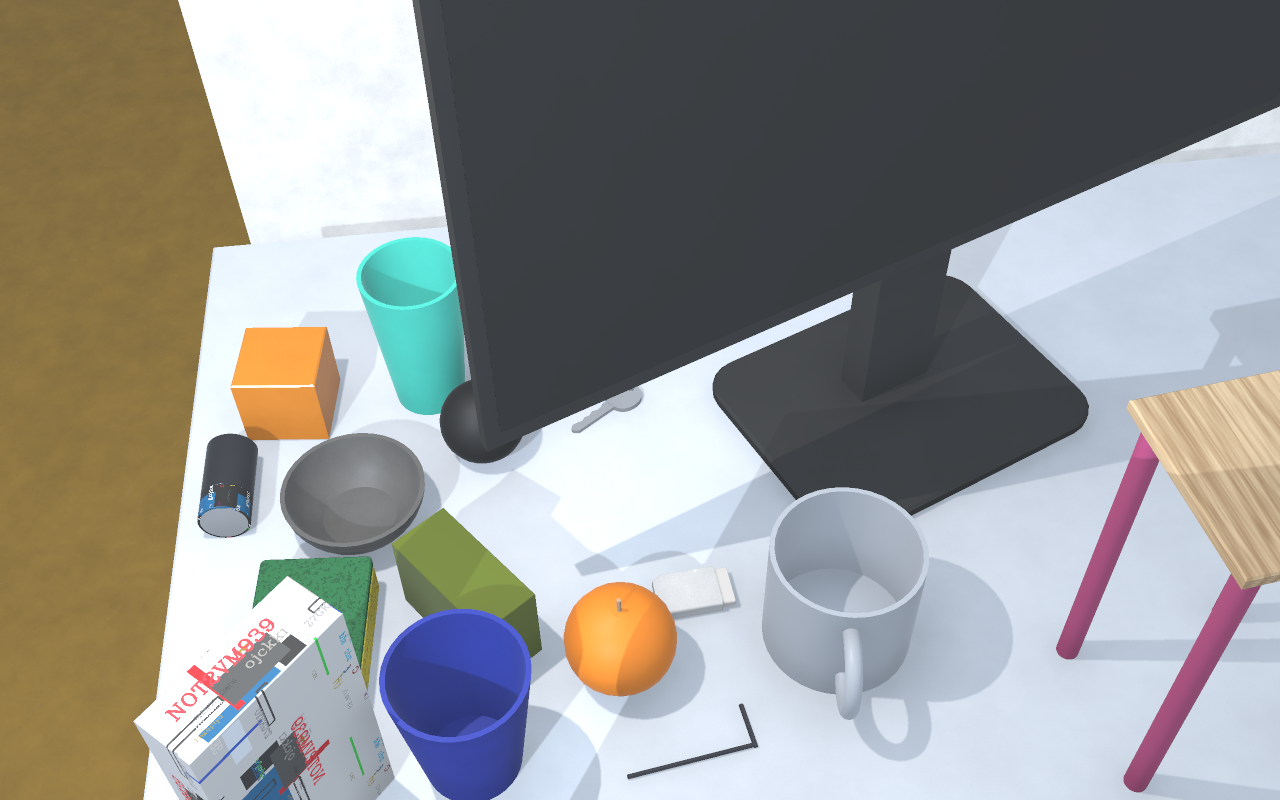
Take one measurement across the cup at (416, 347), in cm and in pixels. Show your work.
Real size ~ 12.3 cm
Edges: (399, 239), (427, 414)
Size in the image = sqrt((427 - 399)**2 + (414 - 239)**2) = 177 px
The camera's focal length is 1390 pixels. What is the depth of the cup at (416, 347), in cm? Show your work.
Distance = focal length * real size / size in the image = 1390 * 12.3 / 177 = 96.6 cm
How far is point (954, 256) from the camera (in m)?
1.066
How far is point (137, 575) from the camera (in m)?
1.989
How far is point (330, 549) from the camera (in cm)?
85.8
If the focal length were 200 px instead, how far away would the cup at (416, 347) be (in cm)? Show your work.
Distance = focal length * real size / size in the image = 200 * 12.3 / 177 = 13.9 cm
